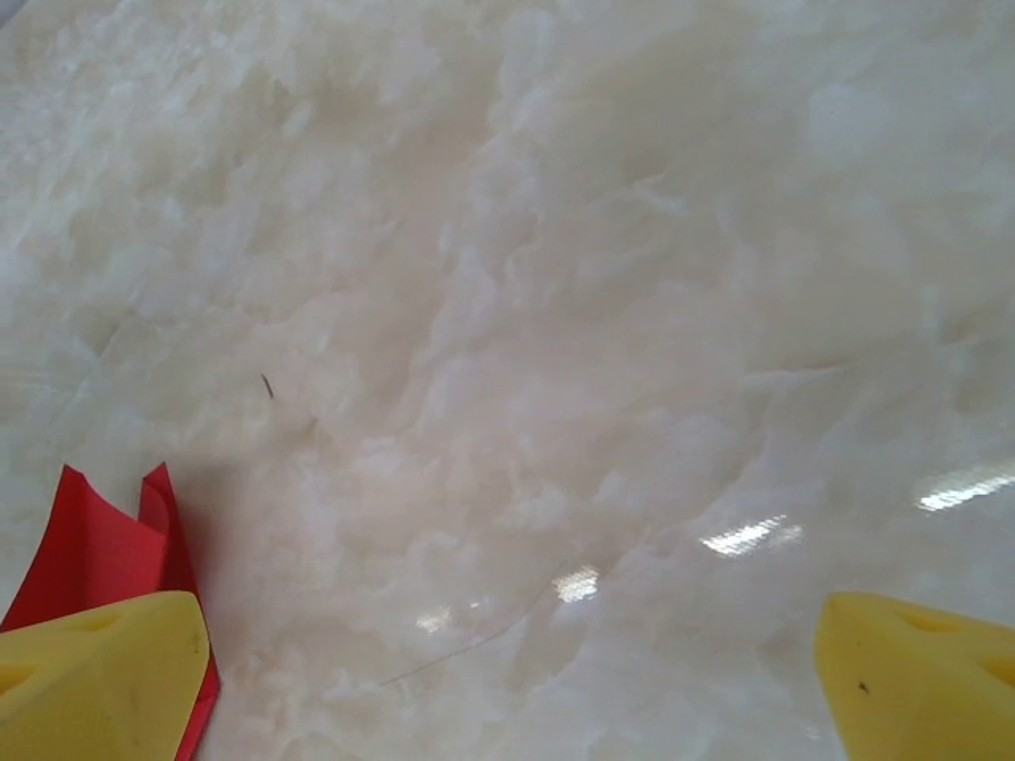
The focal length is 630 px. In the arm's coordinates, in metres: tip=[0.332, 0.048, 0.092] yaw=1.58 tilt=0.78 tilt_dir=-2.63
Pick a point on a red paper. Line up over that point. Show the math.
Red paper: at (100, 555)
Going straight down, the gripper lands at: (642, 578)
Offset right in the image ~ -0.196 m
Offset up in the image ~ 0.003 m
Image right, in the arm's axes = (cos(yaw), sin(yaw)) = (cos(1.58), sin(1.58)) = (-0.009, 1.000)
Image up, in the arm's axes = (-sin(yaw), cos(yaw)) = (-1.000, -0.009)
Move = offset right * image right + offset up * image up = -0.196 * (-0.009, 1.000) + 0.003 * (-1.000, -0.009) = (-0.001, -0.196) m
Goal = tip + move = (0.332, 0.048) + (-0.001, -0.196) = (0.331, -0.148) m
Distance to move = sqrt((-0.001)**2 + (-0.196)**2) = 0.196 m
Lined up before the move (within 0.02 m)? 0.196 >= 0.02, so no
